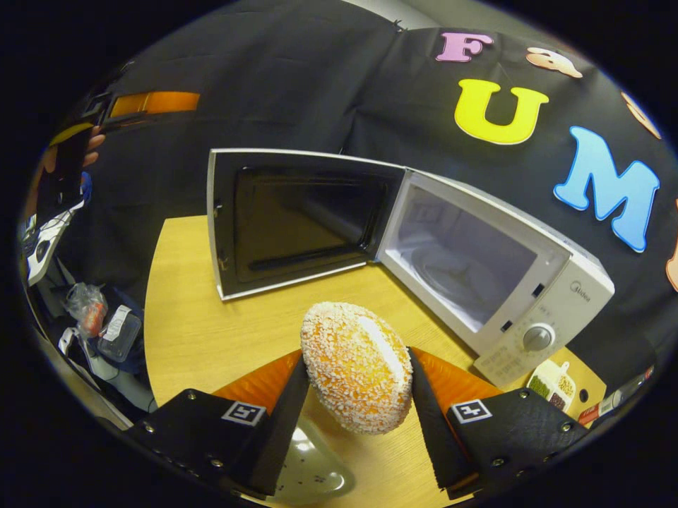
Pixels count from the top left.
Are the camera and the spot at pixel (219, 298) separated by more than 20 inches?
no
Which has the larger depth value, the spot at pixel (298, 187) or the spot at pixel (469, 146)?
the spot at pixel (469, 146)
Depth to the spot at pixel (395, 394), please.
about 3.7 inches
